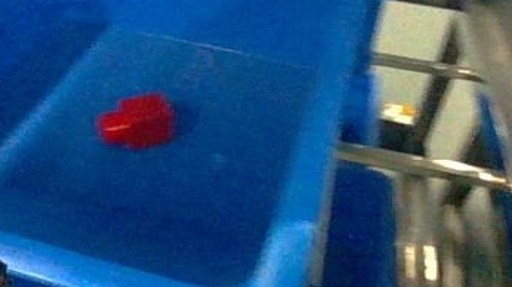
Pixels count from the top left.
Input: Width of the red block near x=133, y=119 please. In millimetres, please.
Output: about 43 millimetres
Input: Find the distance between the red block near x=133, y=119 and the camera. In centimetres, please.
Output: about 49.1 centimetres
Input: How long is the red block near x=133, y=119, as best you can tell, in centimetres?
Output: about 6.4 centimetres
